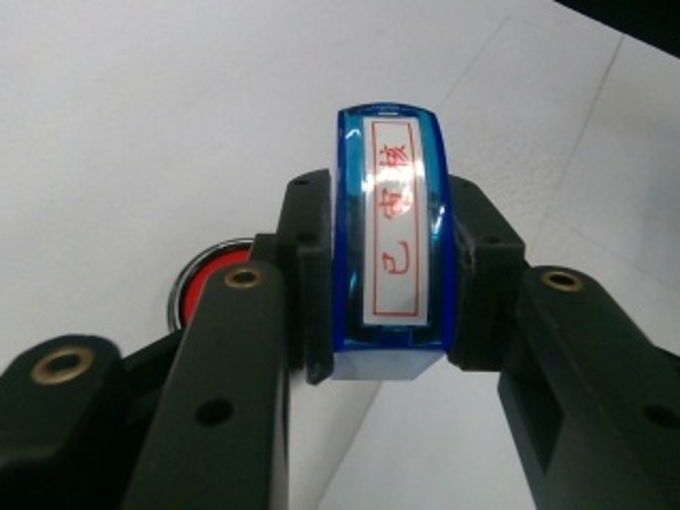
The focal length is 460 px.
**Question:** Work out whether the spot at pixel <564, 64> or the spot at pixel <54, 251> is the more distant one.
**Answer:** the spot at pixel <564, 64>

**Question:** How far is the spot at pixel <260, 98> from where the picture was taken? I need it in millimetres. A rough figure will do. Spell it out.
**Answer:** two hundred eighty-nine millimetres

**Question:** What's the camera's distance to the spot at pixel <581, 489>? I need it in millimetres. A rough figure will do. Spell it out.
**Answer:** fifty-six millimetres

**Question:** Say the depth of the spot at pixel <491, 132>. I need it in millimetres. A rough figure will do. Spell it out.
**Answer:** three hundred six millimetres

